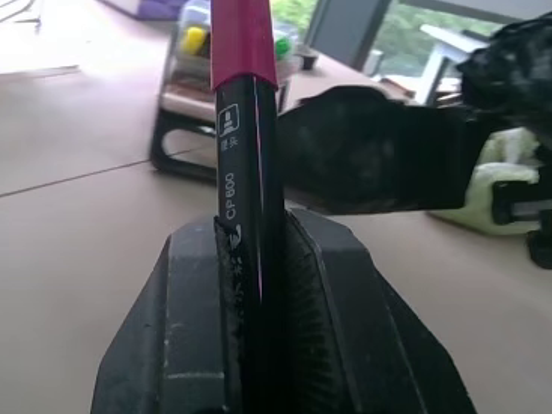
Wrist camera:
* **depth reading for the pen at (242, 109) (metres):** 0.099
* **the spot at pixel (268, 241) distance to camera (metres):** 0.089
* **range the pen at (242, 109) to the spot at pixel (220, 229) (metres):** 0.022
